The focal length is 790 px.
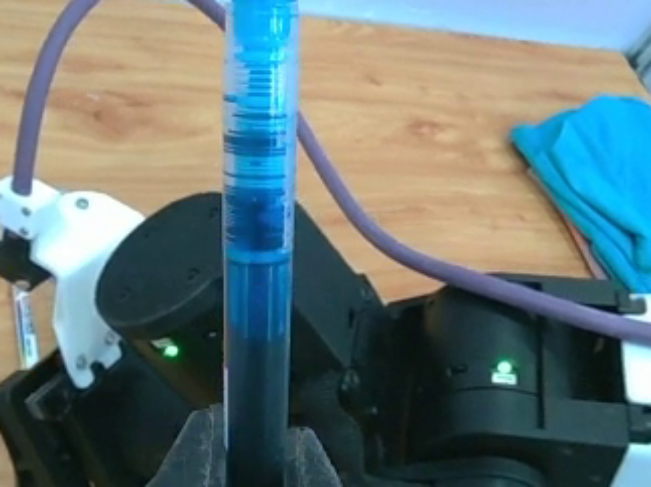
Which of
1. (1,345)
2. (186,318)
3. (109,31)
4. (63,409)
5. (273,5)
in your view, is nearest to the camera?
(273,5)

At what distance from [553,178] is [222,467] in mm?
705

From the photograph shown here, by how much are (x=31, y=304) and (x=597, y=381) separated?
0.37m

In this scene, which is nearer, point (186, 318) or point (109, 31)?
point (186, 318)

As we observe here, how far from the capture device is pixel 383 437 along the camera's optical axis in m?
0.26

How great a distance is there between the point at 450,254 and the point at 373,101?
182 mm

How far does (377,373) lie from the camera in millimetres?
267

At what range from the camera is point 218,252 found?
9.17 inches

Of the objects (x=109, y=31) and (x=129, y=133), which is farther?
(x=109, y=31)

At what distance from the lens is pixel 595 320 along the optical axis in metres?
0.25

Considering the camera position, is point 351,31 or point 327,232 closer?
point 327,232

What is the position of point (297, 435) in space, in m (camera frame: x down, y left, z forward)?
(0.032, 0.005, 0.127)

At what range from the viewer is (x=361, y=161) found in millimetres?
717

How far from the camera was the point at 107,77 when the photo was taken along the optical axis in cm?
66.0

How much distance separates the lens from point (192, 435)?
0.409 ft

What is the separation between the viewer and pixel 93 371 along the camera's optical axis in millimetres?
303

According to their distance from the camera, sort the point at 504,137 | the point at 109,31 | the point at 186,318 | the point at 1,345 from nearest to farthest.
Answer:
the point at 186,318, the point at 1,345, the point at 109,31, the point at 504,137

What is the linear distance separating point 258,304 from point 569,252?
0.69m

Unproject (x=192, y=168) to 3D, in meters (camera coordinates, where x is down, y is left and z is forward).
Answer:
(-0.059, 0.107, 0.634)

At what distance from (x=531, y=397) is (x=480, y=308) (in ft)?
0.12

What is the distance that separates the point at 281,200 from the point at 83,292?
0.697ft

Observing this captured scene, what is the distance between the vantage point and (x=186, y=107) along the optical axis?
674 mm

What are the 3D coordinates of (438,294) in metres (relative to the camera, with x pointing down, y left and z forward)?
(0.019, -0.039, 0.280)
